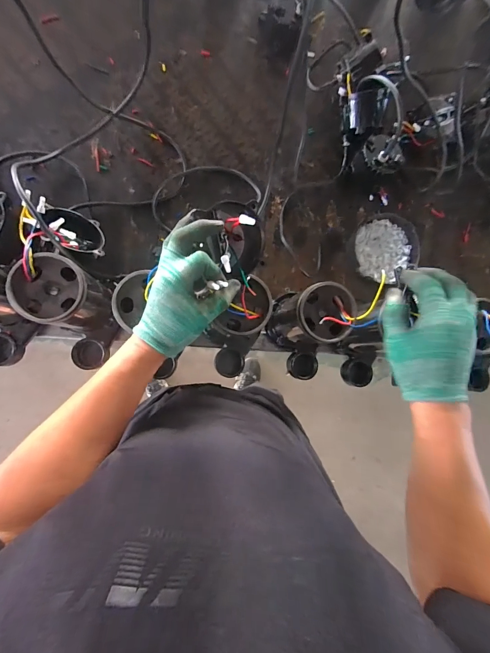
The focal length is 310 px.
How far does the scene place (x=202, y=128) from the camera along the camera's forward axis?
61.2 centimetres

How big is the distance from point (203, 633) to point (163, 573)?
0.139ft

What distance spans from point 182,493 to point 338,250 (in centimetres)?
54.8

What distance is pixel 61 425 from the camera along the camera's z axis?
1.013 feet

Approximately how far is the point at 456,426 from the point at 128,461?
0.335 metres

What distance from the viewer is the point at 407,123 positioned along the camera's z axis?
2.092ft

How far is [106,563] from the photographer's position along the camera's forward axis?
0.624ft

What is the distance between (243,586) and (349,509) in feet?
4.987

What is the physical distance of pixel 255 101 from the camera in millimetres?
630

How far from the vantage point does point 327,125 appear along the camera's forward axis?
663 millimetres

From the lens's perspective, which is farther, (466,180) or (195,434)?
(466,180)

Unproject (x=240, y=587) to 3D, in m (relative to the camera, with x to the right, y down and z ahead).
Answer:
(-0.003, 0.158, 0.186)

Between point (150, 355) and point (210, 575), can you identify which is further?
point (150, 355)

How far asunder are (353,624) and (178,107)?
74.2 centimetres

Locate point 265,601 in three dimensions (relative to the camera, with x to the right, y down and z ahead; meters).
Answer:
(0.012, 0.161, 0.180)

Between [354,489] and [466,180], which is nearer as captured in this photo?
[466,180]

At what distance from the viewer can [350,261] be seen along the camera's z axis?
25.25 inches

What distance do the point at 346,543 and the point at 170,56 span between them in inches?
31.33

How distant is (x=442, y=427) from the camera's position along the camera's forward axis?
32.6 cm

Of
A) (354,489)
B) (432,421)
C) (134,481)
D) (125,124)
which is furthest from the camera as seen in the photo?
(354,489)

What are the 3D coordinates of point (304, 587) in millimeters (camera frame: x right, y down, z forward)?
(37, 161, 191)

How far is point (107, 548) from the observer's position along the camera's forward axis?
19.9 centimetres

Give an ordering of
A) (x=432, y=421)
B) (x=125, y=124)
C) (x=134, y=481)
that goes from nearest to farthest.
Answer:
(x=134, y=481), (x=432, y=421), (x=125, y=124)
